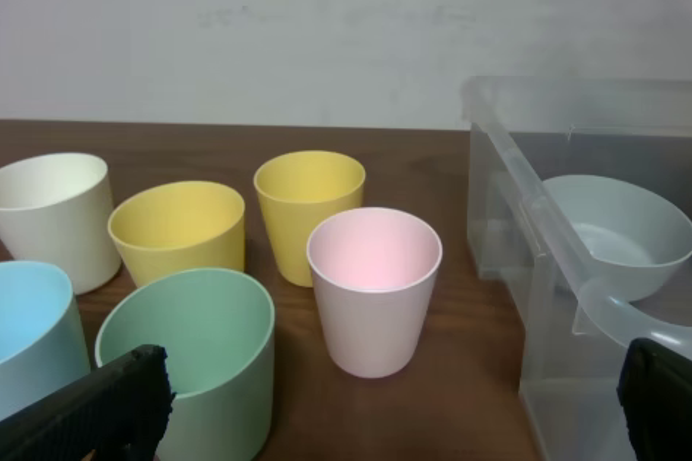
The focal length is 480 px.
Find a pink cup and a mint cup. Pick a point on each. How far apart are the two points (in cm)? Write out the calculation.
Pink cup: pixel (374, 244), depth ≈ 30.4 cm
Mint cup: pixel (202, 314), depth ≈ 25.3 cm
Difference in the image plane ≈ 9.7 cm
Depth difference = 30.4 - 25.3 = 5.1 cm
Distance = √(difference in the image plane² + depth difference²) = √(9.7² + 5.1²) = 11.0 cm
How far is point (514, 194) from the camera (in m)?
0.23
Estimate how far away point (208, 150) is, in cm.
53.5
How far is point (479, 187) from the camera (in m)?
0.35
